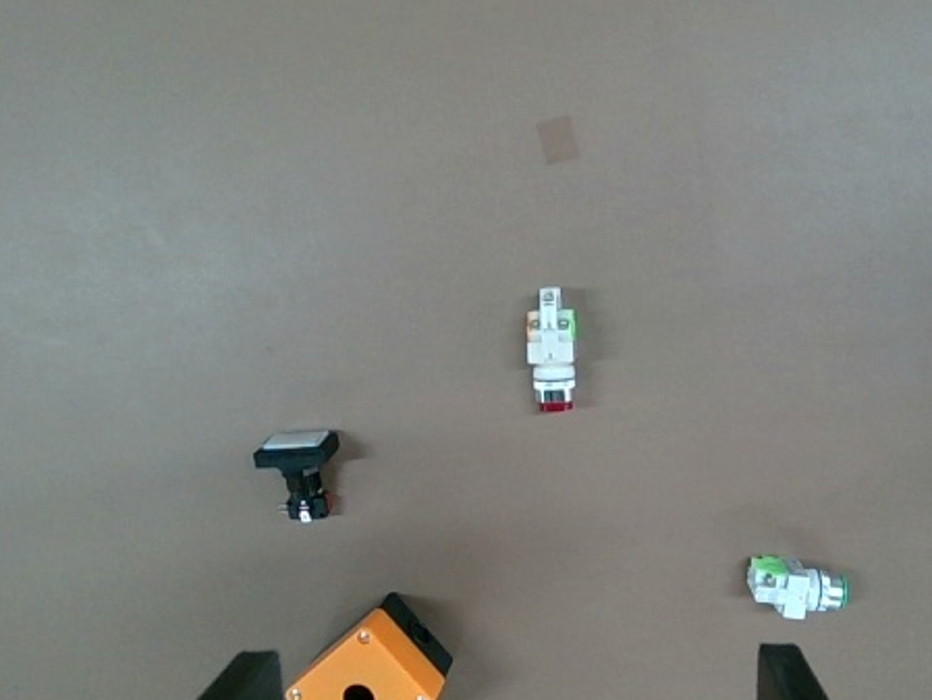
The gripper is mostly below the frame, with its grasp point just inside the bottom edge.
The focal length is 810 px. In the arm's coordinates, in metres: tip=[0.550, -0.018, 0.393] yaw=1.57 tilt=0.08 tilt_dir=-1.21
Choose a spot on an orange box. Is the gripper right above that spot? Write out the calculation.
Orange box: at (376, 680)
Spot straight below the gripper: (603, 384)
Error right in the picture ≈ -0.149 m
Error up in the picture ≈ -0.186 m
Picture right, in the arm's axes = (cos(yaw), sin(yaw)) = (cos(1.57), sin(1.57)) = (0.001, 1.000)
Picture up, in the arm's axes = (-sin(yaw), cos(yaw)) = (-1.000, 0.001)
Move = error right · picture right + error up · picture up = -0.149 · (0.001, 1.000) + (-0.186) · (-1.000, 0.001) = (0.186, -0.149) m
Goal = tip + move = (0.550, -0.018) + (0.186, -0.149) = (0.736, -0.167) m
Distance to move = √(0.186² + (-0.149)²) = 0.238 m
Lined up (within 0.02 m)? 0.238 ≥ 0.02, so no
